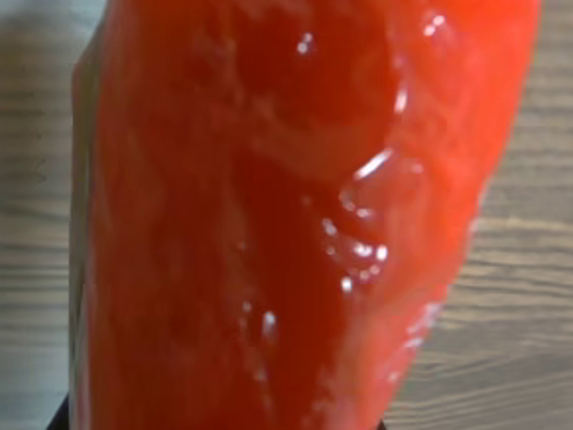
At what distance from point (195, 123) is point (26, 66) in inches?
6.10

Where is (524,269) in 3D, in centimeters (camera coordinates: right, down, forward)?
(11.2, 2.5, 32.7)

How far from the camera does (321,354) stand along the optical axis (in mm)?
63

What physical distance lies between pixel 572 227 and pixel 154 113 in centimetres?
31.2

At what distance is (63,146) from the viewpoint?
205 millimetres

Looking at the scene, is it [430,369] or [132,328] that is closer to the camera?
[132,328]

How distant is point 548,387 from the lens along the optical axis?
1.190 ft

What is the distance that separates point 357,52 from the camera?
6.1 centimetres

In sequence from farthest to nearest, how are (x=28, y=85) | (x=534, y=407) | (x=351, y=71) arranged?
(x=534, y=407) → (x=28, y=85) → (x=351, y=71)

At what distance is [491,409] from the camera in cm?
34.7

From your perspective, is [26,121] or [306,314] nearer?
[306,314]

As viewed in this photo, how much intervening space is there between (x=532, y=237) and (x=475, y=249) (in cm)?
3.4

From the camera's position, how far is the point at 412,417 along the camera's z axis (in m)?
0.322

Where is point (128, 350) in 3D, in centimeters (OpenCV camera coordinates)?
(-1.6, 1.4, 6.5)

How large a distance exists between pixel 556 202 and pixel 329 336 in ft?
0.945

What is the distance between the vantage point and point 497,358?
337mm

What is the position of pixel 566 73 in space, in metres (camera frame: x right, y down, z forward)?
(0.124, -0.064, 0.302)

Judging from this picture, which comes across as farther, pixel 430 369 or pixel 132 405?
pixel 430 369

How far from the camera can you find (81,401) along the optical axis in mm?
69

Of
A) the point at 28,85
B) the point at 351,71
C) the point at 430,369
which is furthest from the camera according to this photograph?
the point at 430,369

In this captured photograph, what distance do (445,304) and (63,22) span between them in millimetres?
211

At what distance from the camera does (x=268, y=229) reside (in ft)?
0.203
